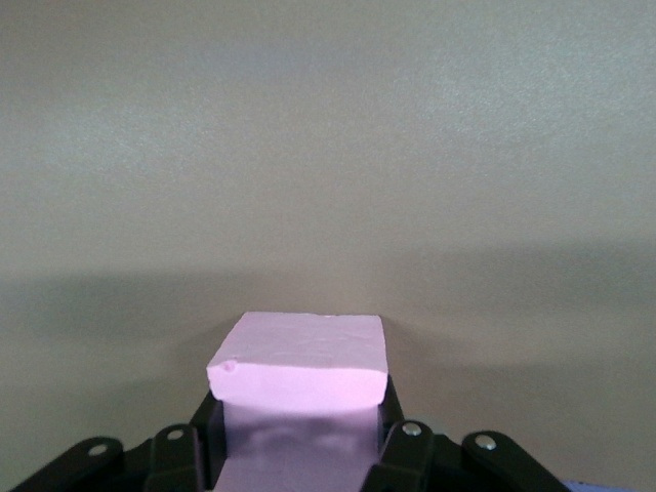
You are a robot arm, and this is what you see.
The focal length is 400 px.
**Question:** Check: the spot at pixel (600, 252) nearer than 400 mm to camera? (Y/N)
**Answer:** Y

**Question:** Give me the depth of the spot at pixel (606, 232). No need to be exact.
**Answer:** 181 mm

**Question:** Tell me the distance from the viewpoint to the spot at pixel (196, 135). No need to be exact.
**Answer:** 181 mm

**Question:** Estimate the distance between the camera and the spot at pixel (343, 274). No need to be exact.
**Answer:** 188 mm

**Question:** Quick one: depth of the spot at pixel (208, 65)? No need to be exact.
**Answer:** 176 mm

